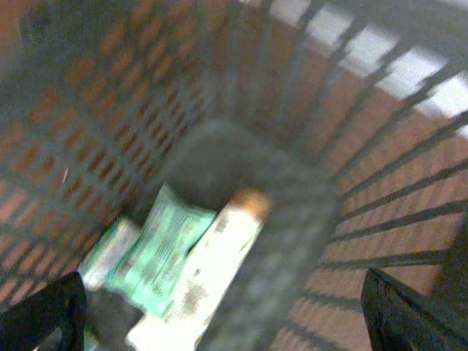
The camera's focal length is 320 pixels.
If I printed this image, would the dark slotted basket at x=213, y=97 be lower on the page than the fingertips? no
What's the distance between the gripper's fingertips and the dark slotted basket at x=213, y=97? around 34.3 centimeters
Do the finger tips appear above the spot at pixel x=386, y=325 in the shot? yes
